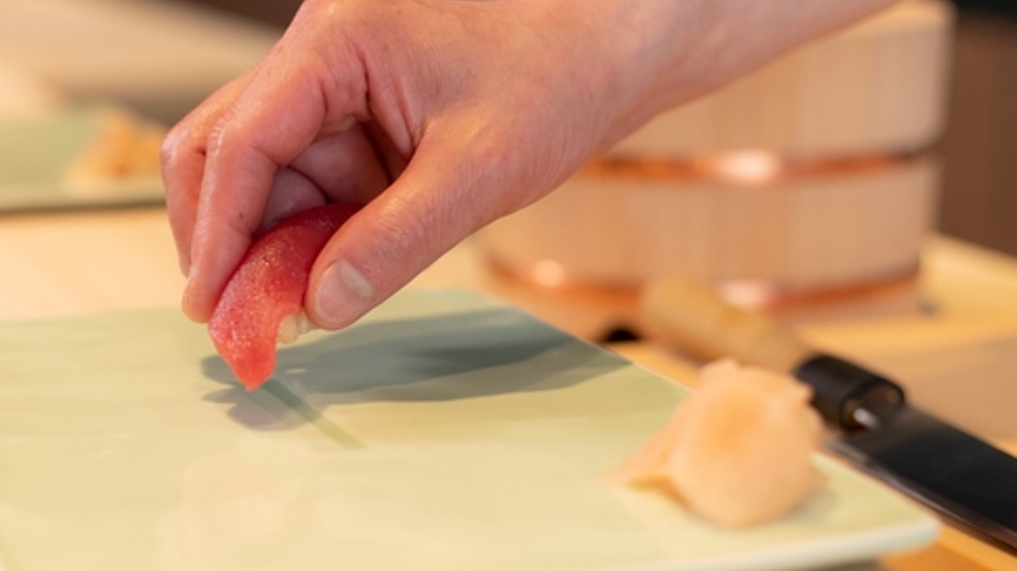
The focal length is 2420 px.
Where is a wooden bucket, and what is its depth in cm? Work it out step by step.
Location: (762, 183)
Opposite edges: (510, 276), (942, 112)
Size in pixels = sqrt((942 - 510)^2 + (276 - 112)^2) = 462 px
Physical size: about 18.2 cm
Distance = focal length * physical size / size in pixels = 2420 * 18.2 / 462 = 95.3 cm
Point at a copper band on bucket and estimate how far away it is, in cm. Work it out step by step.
Location: (726, 290)
Opposite edges: (487, 261), (911, 290)
Size in pixels = sqrt((911 - 487)^2 + (290 - 261)^2) = 425 px
Physical size: about 17.0 cm
Distance = focal length * physical size / size in pixels = 2420 * 17.0 / 425 = 96.8 cm
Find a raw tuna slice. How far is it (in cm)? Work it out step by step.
Location: (271, 290)
Opposite edges: (229, 366), (321, 206)
Size in pixels = sqrt((321 - 229)^2 + (366 - 206)^2) = 185 px
Physical size: about 5.6 cm
Distance = focal length * physical size / size in pixels = 2420 * 5.6 / 185 = 73.3 cm
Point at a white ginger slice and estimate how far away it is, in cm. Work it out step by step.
Location: (734, 448)
Opposite edges: (621, 481), (818, 418)
Size in pixels = sqrt((818 - 621)^2 + (481 - 418)^2) = 207 px
Physical size: about 5.5 cm
Distance = focal length * physical size / size in pixels = 2420 * 5.5 / 207 = 64.3 cm
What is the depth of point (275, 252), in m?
0.746
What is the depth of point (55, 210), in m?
1.060
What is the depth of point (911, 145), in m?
0.971
